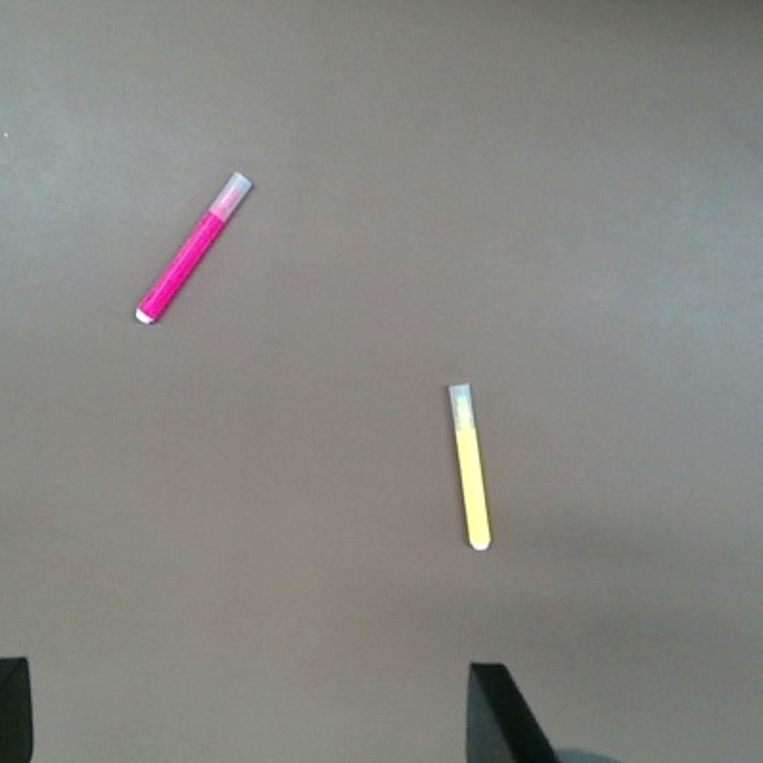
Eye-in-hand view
Which sideways error, left or right from the camera's view, does the gripper have when the yellow pen at pixel (461, 393) is the reference? left
Would the pink pen at pixel (158, 298) have to shift left in the image to move horizontally toward the yellow pen at pixel (461, 393)? no
